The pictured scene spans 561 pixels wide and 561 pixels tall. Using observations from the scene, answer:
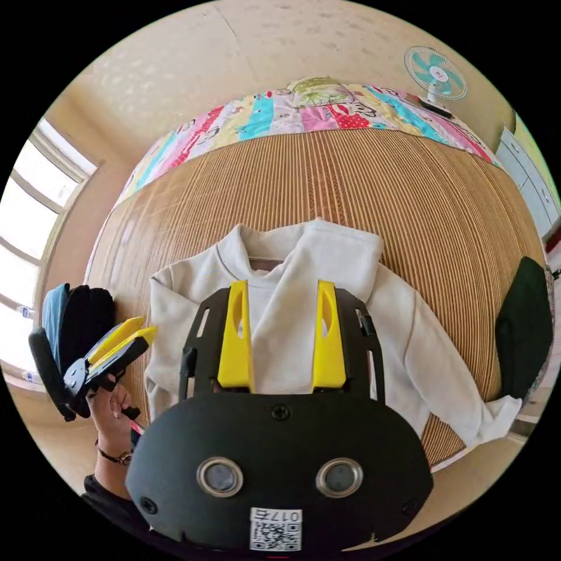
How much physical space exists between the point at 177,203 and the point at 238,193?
20.3cm

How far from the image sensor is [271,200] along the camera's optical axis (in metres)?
0.29

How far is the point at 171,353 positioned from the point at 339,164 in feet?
1.60

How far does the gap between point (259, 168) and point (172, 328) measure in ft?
1.27

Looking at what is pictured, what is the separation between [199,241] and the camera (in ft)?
0.99

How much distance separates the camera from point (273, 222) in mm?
273

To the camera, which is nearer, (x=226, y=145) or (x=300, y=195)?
(x=300, y=195)

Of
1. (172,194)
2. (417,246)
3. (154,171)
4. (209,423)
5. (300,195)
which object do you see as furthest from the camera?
(154,171)

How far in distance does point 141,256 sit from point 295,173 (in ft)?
1.48

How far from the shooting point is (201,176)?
1.252 feet

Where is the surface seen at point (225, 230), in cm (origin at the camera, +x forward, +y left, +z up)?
(29.2, 10.7, 10.6)

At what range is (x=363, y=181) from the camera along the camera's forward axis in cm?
26.1

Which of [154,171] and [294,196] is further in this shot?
[154,171]

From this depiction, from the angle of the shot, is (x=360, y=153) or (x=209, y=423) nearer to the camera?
(x=209, y=423)

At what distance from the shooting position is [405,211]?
226mm

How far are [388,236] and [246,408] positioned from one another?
0.28 m

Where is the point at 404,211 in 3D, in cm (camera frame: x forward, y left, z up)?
(22.6, -22.2, 13.3)

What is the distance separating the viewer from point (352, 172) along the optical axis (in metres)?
0.27

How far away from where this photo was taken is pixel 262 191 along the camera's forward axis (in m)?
0.30

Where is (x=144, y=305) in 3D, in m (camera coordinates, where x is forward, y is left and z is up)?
(0.299, 0.316, -0.043)

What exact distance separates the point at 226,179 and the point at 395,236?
0.40 m

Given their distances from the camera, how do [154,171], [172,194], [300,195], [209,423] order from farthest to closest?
[154,171], [172,194], [300,195], [209,423]

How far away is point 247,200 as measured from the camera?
0.31m
